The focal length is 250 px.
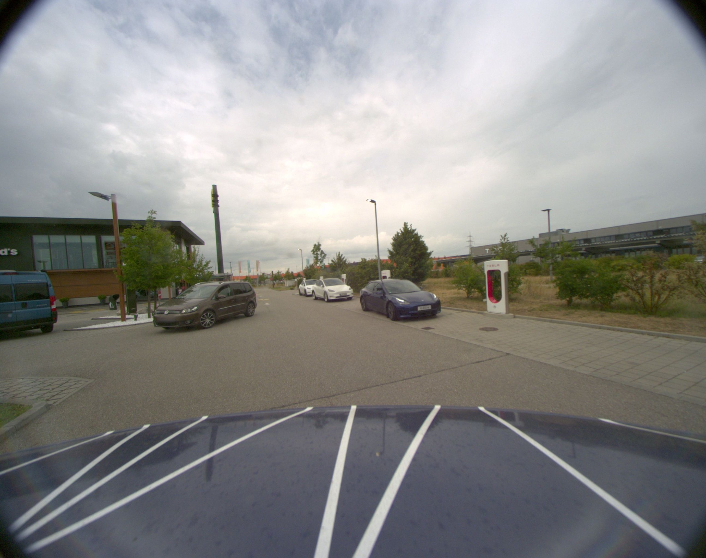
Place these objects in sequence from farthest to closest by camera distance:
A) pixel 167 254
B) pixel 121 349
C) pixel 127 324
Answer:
1. pixel 167 254
2. pixel 127 324
3. pixel 121 349

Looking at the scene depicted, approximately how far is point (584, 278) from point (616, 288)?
0.81 m

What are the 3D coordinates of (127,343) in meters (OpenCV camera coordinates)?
(-7.07, 1.91, 7.74)

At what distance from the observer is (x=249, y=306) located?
11428 millimetres

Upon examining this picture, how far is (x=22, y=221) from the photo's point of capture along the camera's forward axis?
2398cm

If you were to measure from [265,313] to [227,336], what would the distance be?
540cm

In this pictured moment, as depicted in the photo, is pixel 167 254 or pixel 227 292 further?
pixel 167 254

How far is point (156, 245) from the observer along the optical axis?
451 inches

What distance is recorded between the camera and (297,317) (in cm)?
1142

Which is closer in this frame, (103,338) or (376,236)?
(103,338)

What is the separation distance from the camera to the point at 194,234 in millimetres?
35931

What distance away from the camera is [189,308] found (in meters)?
8.32

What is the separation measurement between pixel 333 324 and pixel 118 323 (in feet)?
36.1

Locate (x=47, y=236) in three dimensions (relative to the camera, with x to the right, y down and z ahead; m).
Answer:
(-32.18, -4.78, 26.00)

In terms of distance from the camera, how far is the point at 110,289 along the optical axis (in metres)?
27.9

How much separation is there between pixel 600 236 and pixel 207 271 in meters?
73.9

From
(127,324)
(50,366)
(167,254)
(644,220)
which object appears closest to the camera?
(50,366)

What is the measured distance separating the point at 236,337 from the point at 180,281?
868 centimetres

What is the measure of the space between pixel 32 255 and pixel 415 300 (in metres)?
39.3

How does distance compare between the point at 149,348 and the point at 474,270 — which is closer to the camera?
the point at 149,348

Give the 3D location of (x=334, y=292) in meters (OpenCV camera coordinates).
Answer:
(-1.37, 0.69, 16.64)

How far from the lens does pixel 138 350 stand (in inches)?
266

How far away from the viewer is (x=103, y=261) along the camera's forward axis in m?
27.8
